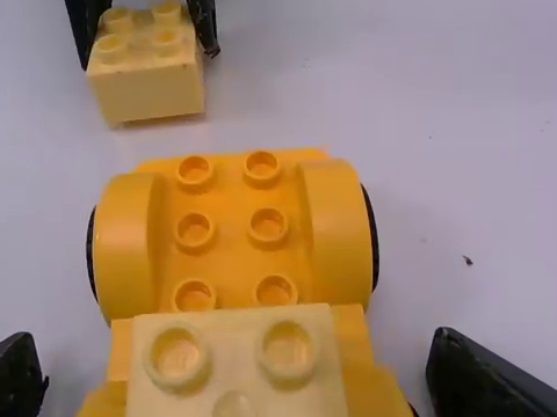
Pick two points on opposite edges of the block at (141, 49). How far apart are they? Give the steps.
Actual span ~ 3.6 cm
Opposite edges: (136, 11), (151, 119)
Span in the image = sqrt((151 - 136)**2 + (119 - 11)**2) = 109 px
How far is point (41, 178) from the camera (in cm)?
13.9
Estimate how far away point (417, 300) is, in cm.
11.0
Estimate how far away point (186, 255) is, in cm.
9.1
